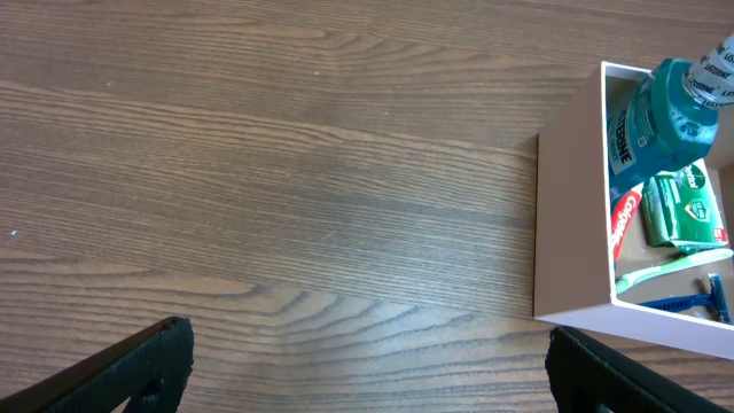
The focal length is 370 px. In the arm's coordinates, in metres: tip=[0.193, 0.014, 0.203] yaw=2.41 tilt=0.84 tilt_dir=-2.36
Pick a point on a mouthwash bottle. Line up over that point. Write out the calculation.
Mouthwash bottle: pixel (661, 131)
Spot straight below the gripper: (348, 350)
Gap right in the image ~ 0.193 m
Gap up in the image ~ 0.130 m
Image right, in the arm's axes = (cos(yaw), sin(yaw)) = (cos(2.41), sin(2.41)) = (-0.744, 0.668)
Image up, in the arm's axes = (-sin(yaw), cos(yaw)) = (-0.668, -0.744)
Move = gap right * image right + gap up * image up = 0.193 * (-0.744, 0.668) + 0.130 * (-0.668, -0.744) = (-0.230, 0.032) m
New position = tip + move = (0.193, 0.014) + (-0.230, 0.032) = (-0.037, 0.046) m
Distance to move = sqrt((-0.230)**2 + 0.032**2) = 0.232 m
Lined up before the move (within 0.02 m)? 0.232 >= 0.02, so no
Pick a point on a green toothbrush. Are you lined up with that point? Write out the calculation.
Green toothbrush: pixel (704, 257)
Spot straight below the gripper: (348, 350)
Gap right in the image ~ 0.320 m
Gap up in the image ~ 0.080 m
Image right, in the arm's axes = (cos(yaw), sin(yaw)) = (cos(2.41), sin(2.41)) = (-0.744, 0.668)
Image up, in the arm's axes = (-sin(yaw), cos(yaw)) = (-0.668, -0.744)
Move = gap right * image right + gap up * image up = 0.320 * (-0.744, 0.668) + 0.080 * (-0.668, -0.744) = (-0.292, 0.154) m
New position = tip + move = (0.193, 0.014) + (-0.292, 0.154) = (-0.099, 0.168) m
Distance to move = sqrt((-0.292)**2 + 0.154**2) = 0.330 m
Lined up (within 0.02 m)? 0.330 >= 0.02, so no
